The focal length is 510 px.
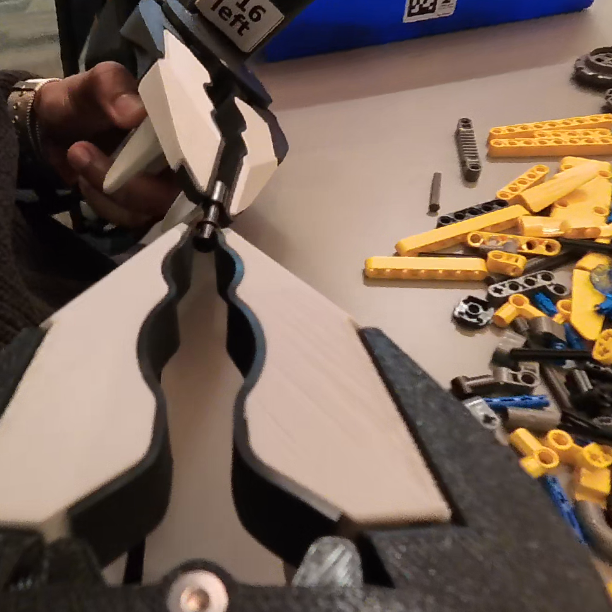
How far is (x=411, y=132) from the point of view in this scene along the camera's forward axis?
1.134ft

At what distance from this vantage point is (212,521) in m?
0.19

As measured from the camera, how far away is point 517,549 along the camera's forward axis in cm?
6.8

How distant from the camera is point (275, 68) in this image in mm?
411

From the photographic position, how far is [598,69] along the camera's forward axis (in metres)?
0.37

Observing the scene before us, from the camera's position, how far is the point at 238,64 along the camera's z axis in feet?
0.85

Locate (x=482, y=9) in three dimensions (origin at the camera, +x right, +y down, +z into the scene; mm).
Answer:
(133, -237, 427)

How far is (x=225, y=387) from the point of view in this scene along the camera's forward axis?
0.726 feet

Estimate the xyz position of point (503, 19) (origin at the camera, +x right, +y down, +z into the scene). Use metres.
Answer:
(0.153, -0.235, 0.441)

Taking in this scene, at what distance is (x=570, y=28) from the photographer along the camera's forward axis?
1.425 ft

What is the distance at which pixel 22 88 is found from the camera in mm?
255
